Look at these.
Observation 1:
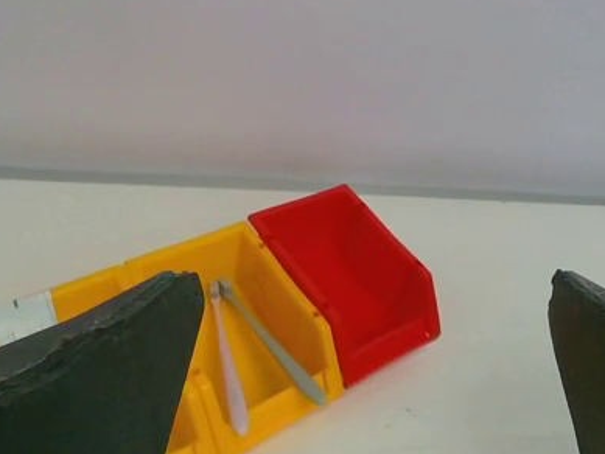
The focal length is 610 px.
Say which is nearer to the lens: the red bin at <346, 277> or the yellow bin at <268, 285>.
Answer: The nearer one is the yellow bin.
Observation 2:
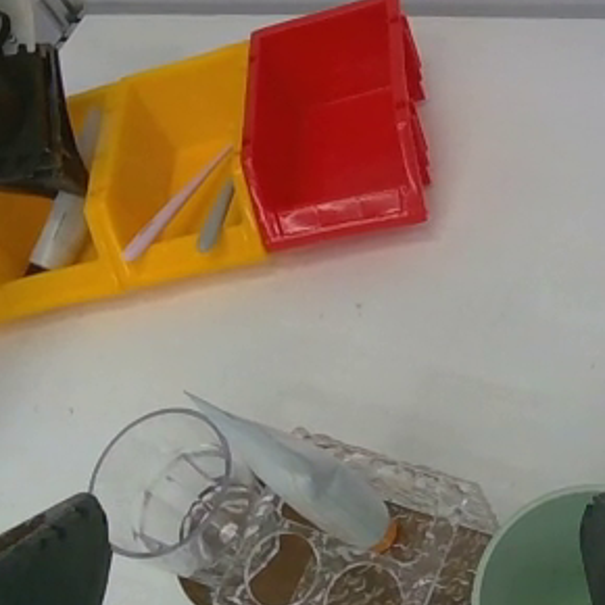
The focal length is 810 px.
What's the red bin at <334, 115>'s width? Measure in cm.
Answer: It measures about 12.8 cm.
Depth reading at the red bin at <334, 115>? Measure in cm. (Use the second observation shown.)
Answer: Approximately 66.3 cm.
